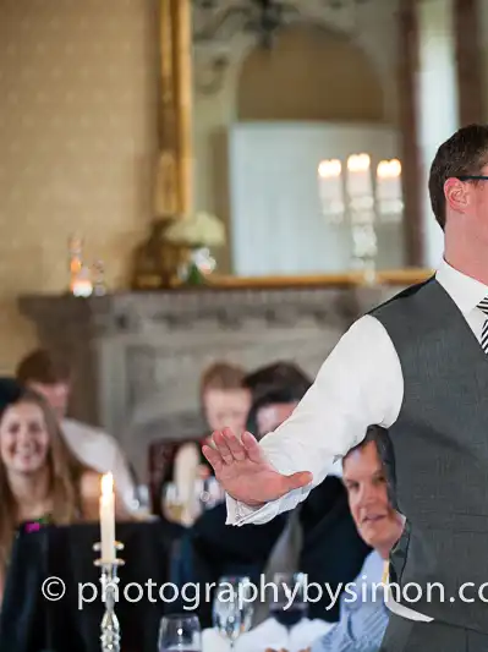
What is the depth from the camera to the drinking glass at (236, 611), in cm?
594.1
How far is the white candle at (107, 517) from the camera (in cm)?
544.1
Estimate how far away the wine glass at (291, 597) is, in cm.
662.9
